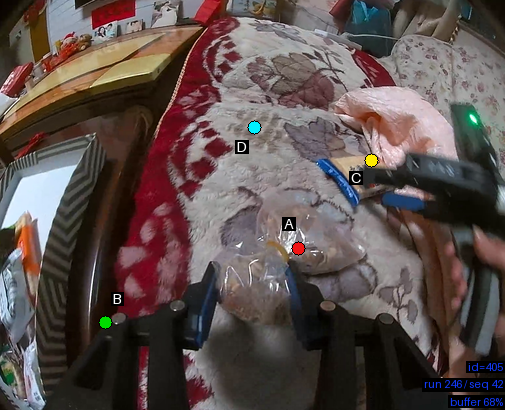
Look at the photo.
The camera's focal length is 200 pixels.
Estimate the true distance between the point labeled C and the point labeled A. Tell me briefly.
Somewhere around 19.7 cm.
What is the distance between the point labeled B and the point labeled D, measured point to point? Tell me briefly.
About 27.0 cm.
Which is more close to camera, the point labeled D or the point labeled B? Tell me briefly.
The point labeled B is in front.
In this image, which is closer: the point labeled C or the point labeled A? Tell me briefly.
The closer one is the point labeled A.
